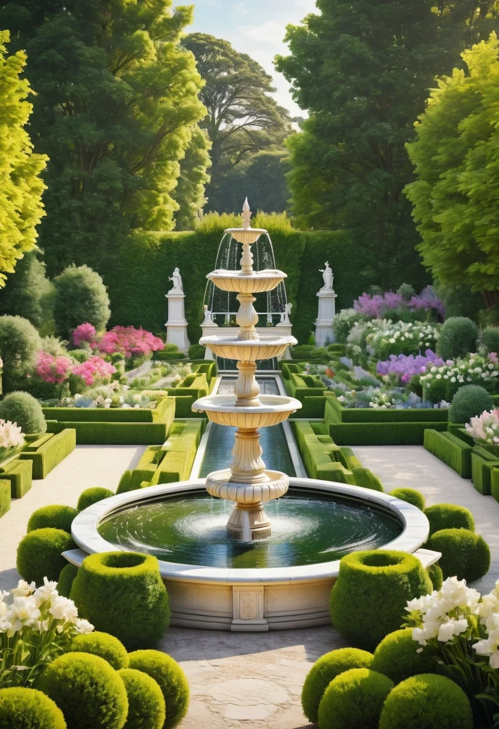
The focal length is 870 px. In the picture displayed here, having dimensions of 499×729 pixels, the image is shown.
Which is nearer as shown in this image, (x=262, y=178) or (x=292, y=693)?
(x=292, y=693)

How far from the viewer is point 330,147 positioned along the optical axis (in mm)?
31250

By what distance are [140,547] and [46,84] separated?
24.0m

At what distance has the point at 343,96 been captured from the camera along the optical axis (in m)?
30.9

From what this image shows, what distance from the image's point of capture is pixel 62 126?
98.1ft

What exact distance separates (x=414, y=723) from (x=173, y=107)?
28.6 metres

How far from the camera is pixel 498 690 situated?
4.90 m

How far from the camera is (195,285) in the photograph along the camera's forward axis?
3078 cm

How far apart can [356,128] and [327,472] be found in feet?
70.9

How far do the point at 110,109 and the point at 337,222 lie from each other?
30.3ft

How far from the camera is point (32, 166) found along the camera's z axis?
20.7 meters

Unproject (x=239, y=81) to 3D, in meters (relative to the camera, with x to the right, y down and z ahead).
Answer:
(-0.55, -15.59, 48.03)

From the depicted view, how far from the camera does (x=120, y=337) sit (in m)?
26.0

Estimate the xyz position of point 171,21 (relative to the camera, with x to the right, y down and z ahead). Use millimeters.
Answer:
(-2912, -12774, 32406)

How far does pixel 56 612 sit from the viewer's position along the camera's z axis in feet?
16.8

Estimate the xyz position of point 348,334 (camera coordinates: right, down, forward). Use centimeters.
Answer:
(308, -94, 2716)

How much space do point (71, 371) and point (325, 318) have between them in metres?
13.3

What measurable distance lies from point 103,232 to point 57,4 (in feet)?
27.0

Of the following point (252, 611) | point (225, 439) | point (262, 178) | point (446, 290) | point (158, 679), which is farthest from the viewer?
point (262, 178)

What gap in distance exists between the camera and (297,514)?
10.4 m

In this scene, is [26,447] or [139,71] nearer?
[26,447]

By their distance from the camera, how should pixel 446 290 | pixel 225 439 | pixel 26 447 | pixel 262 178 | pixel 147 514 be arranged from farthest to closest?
pixel 262 178
pixel 446 290
pixel 225 439
pixel 26 447
pixel 147 514

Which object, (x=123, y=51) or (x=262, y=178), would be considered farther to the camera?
(x=262, y=178)
